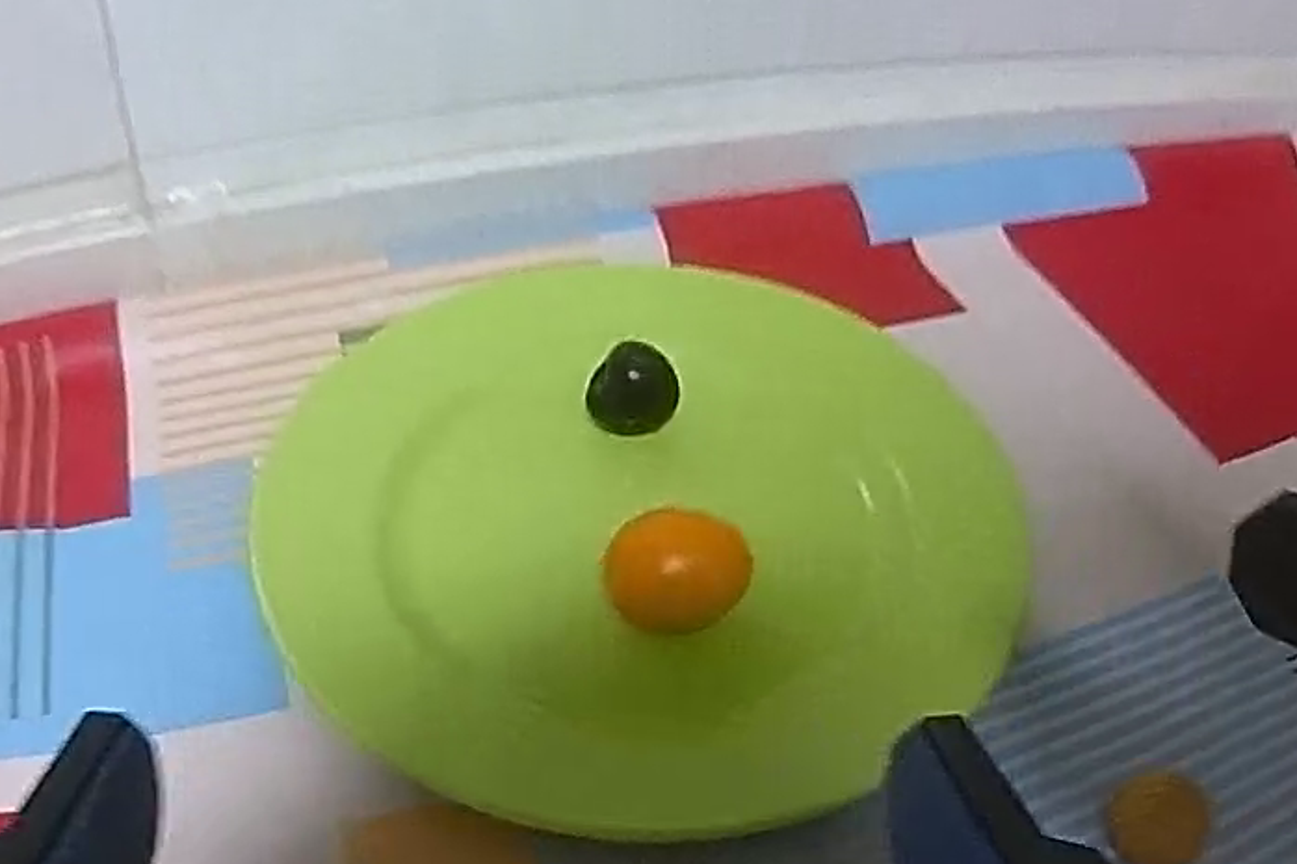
Q: how wide the small orange fruit at <675, 573> is?
A: 3.9 cm
Q: depth of the small orange fruit at <675, 573>
A: 28.7 cm
